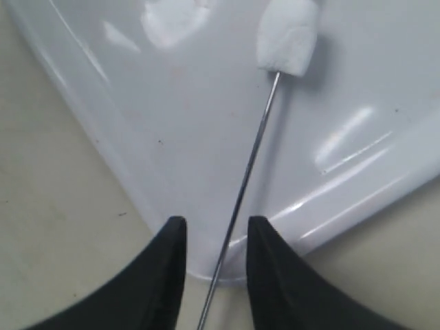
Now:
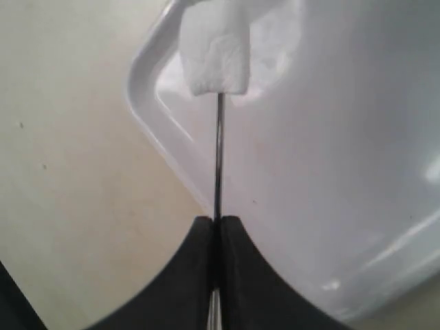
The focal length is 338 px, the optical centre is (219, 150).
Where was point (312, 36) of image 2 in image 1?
out of view
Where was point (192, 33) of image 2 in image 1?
moved
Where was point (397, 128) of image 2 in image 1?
[324, 75]
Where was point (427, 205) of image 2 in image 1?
[341, 159]
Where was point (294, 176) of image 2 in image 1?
[209, 117]
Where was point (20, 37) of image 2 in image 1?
out of view
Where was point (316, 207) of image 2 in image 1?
[228, 154]
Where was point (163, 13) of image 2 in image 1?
out of view
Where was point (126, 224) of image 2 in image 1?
out of view
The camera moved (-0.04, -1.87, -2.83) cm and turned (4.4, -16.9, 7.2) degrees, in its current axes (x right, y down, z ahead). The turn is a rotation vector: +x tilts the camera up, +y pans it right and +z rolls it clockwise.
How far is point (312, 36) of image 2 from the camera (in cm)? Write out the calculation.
In image 1: out of view, so can't triangulate
Estimated depth ≈ 17.0 cm
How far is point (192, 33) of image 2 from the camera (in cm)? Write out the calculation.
In image 1: it moved, so can't triangulate
Estimated depth ≈ 10.1 cm
